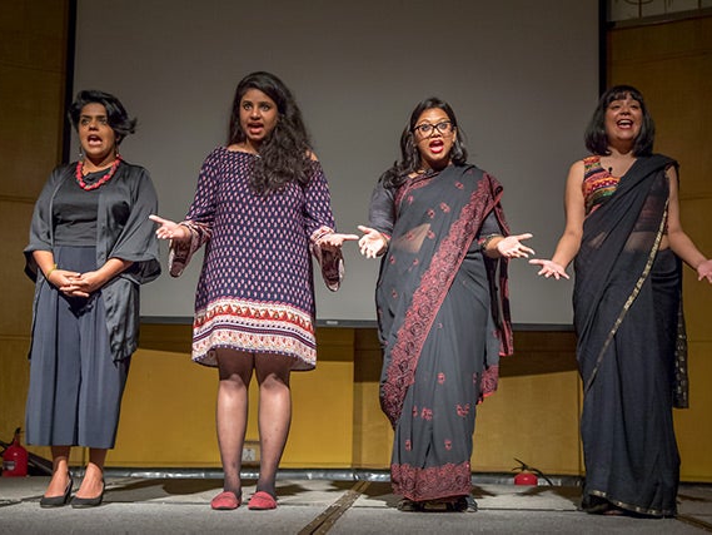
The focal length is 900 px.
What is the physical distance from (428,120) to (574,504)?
1383mm

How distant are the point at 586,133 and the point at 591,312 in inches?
26.4

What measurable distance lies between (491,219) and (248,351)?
2.91 ft

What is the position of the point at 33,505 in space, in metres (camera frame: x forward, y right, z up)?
(2.86, -1.02, -0.75)

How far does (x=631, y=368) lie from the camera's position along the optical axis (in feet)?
9.22

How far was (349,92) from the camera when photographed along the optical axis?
459 centimetres

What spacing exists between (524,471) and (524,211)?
1.30 m

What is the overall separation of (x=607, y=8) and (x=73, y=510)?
365cm

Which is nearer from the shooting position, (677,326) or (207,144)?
(677,326)

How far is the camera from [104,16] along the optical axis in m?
4.64

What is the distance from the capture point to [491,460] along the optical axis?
15.2ft

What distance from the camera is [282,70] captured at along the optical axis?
182 inches

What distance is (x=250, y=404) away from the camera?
464 cm

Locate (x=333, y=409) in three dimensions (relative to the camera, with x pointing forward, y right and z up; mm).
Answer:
(4634, -115, -725)

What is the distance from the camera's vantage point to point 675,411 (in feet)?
14.5

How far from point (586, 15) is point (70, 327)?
3.05 meters

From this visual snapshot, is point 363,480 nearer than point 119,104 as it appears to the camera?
No

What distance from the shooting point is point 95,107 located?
9.79 ft

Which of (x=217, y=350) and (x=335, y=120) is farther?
(x=335, y=120)

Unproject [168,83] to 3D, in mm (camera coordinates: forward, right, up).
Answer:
(4599, -953, 934)

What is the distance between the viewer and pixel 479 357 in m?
2.85
